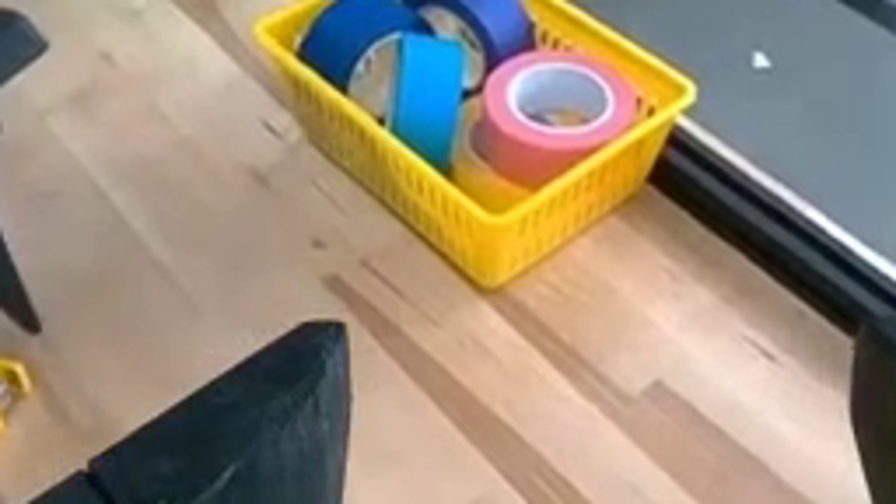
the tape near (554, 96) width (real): 2.4 inches
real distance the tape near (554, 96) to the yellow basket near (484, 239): 2.9 inches
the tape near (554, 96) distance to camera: 17.9 inches
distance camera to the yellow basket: 16.2 inches
